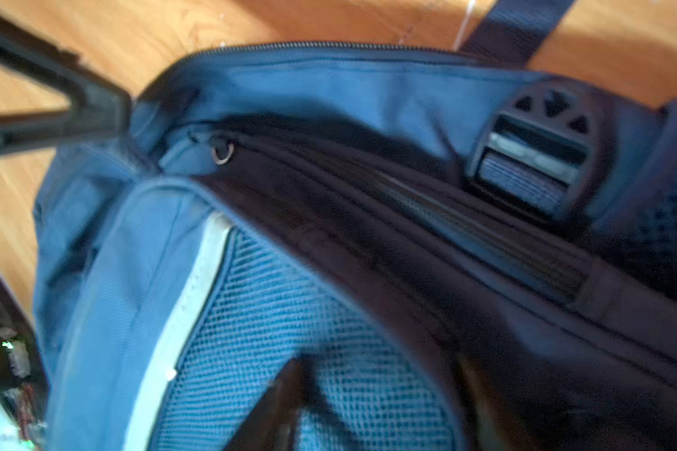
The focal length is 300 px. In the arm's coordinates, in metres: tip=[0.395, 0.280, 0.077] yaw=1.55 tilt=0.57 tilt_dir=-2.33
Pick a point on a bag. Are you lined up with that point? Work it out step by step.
Bag: at (393, 205)
Where the gripper would land: (376, 372)
Offset right in the picture ≈ 0.000 m
Offset up in the picture ≈ 0.047 m
Picture right, in the arm's axes = (cos(yaw), sin(yaw)) = (cos(1.55), sin(1.55)) = (0.021, 1.000)
Picture up, in the arm's axes = (-sin(yaw), cos(yaw)) = (-1.000, 0.021)
Move = offset right · picture right + offset up · picture up = 0.000 · (0.021, 1.000) + 0.047 · (-1.000, 0.021) = (-0.047, 0.001) m
Goal = tip + move = (0.395, 0.280) + (-0.047, 0.001) = (0.348, 0.281) m
Distance to move = √((-0.047)² + 0.001²) = 0.047 m
Lined up (within 0.02 m)? 0.047 ≥ 0.02, so no
